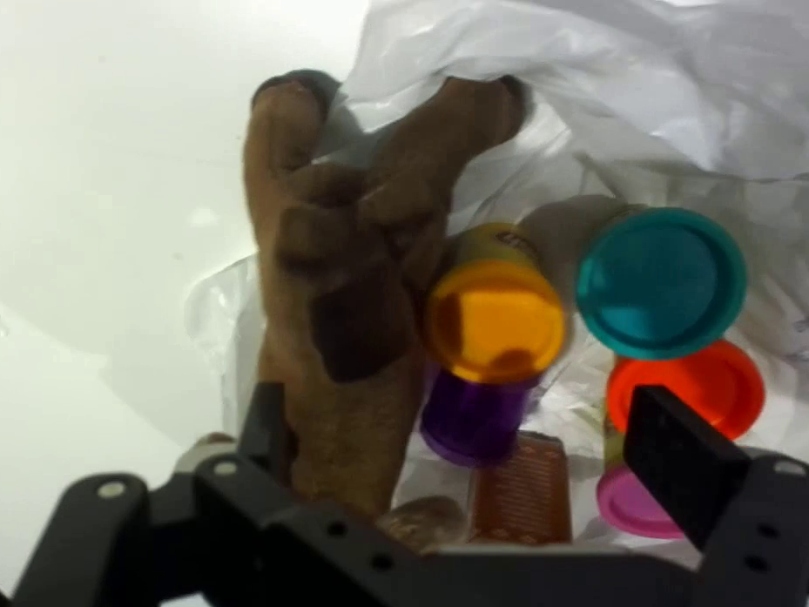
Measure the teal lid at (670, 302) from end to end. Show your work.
Real size ≈ 5.0 cm
Endpoints: (628, 218), (694, 351)
Apparent size = √((694 − 628)² + (351 − 218)²) = 148 px
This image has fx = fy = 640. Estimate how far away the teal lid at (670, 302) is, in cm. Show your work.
Depth = focal length × real size ÷ apparent size = 640 × 5.0 ÷ 148 = 21.6 cm
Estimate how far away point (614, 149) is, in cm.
22.8
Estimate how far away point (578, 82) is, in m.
0.20
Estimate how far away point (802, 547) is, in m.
0.09
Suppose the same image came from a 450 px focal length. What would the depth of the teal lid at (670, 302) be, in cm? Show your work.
Depth = focal length × real size ÷ apparent size = 450 × 5.0 ÷ 148 = 15.2 cm
